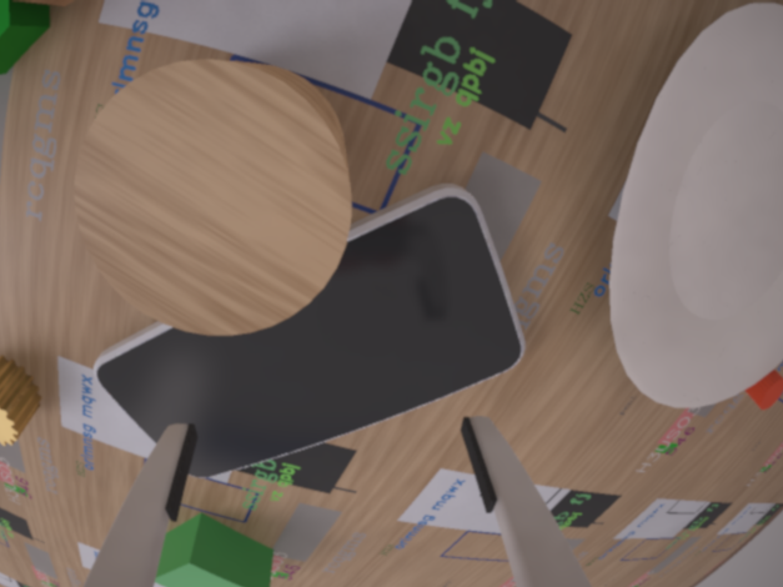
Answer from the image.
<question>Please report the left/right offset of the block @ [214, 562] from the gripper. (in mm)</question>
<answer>left 55 millimetres</answer>
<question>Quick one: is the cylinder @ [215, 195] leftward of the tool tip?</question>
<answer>yes</answer>
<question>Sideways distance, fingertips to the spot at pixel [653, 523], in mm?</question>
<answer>right 222 millimetres</answer>
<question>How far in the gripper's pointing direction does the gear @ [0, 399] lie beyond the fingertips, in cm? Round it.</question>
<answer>2 centimetres</answer>
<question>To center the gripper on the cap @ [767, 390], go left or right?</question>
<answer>right</answer>
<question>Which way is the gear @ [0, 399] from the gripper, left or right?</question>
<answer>left</answer>
